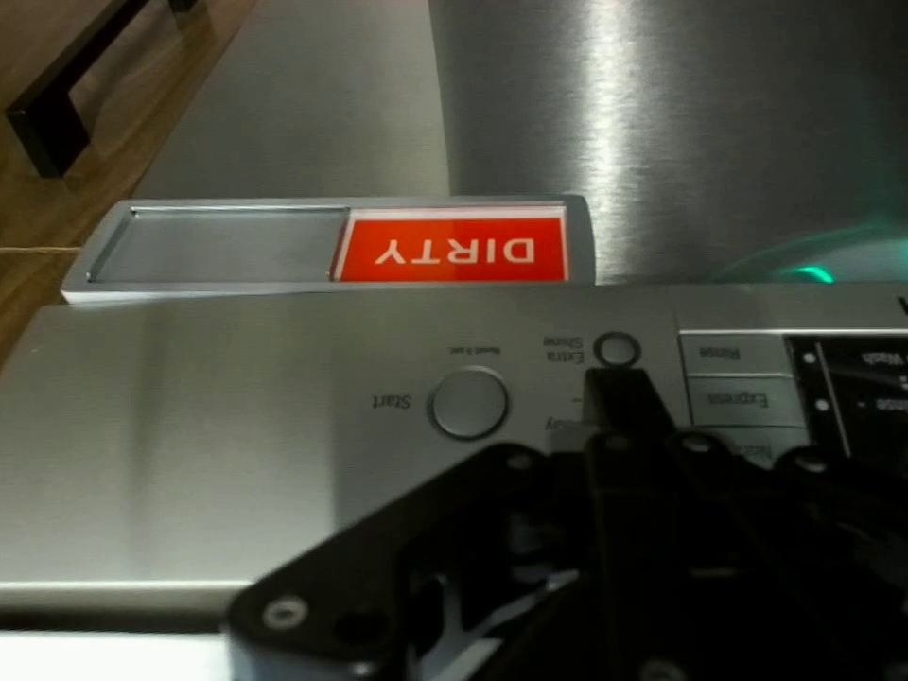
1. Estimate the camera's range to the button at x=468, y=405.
Around 19.0 centimeters
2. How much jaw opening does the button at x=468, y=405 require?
Around 2.1 centimeters
